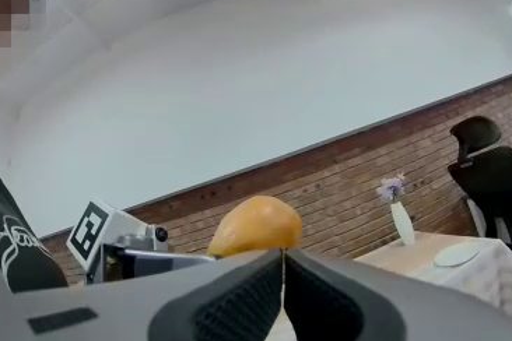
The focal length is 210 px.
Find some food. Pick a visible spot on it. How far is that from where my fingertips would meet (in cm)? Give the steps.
Where the fingertips would meet: at (269, 245), depth ≈ 10.7 cm
Food: at (253, 225), depth ≈ 16.6 cm
Ahead = object depth - fingertip depth = 16.6 - 10.7 = 5.9 cm
Right of the fingertips ≈ -1.6 cm
Down from the fingertips ≈ 1.2 cm
Total distance = sqrt(ahead^2 + right^2 + down^2) = sqrt(5.9^2 + (-1.6)^2 + 1.2^2) = 6.2 cm
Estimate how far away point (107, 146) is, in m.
1.35
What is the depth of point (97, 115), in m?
1.44
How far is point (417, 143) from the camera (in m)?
1.35
